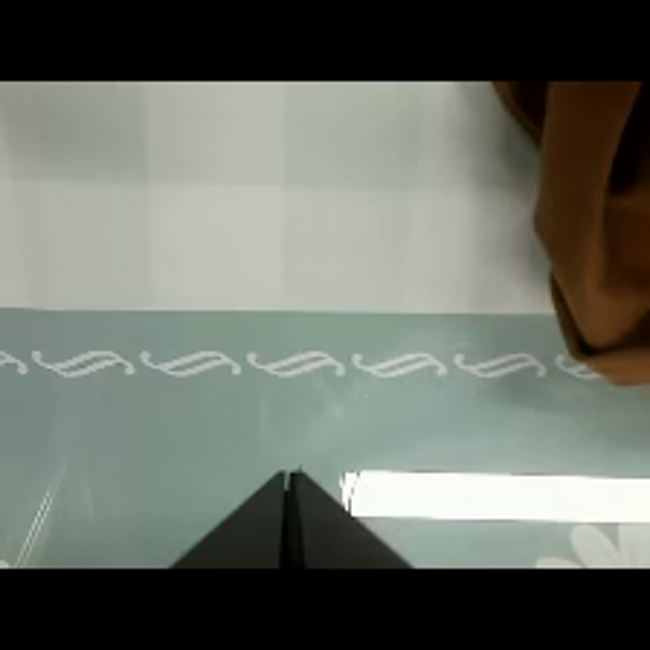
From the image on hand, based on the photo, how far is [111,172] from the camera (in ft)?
0.713

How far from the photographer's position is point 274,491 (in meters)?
0.176

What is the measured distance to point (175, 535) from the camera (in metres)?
0.282

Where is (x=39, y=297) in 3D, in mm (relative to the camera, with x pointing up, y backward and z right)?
(23, -237, -86)

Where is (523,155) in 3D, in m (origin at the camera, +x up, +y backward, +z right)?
(0.069, -0.224, 0.081)

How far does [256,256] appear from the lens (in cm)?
23.4

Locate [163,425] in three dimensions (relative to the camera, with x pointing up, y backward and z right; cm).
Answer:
(-2.5, -26.1, -4.6)

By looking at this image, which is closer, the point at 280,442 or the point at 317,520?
the point at 317,520

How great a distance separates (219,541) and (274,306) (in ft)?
0.381

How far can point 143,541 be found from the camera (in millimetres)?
282

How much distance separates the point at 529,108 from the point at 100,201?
0.144 metres

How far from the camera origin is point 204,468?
0.887 feet

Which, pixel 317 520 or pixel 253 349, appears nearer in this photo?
pixel 317 520

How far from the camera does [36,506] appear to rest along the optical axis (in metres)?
0.273

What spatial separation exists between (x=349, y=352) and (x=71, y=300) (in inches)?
4.10

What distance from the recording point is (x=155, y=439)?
0.264 m

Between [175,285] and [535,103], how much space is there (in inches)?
5.28

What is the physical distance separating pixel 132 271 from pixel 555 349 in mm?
164

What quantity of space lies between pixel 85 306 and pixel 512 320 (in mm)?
159

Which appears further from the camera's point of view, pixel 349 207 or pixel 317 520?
pixel 349 207

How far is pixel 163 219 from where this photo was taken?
0.739 ft
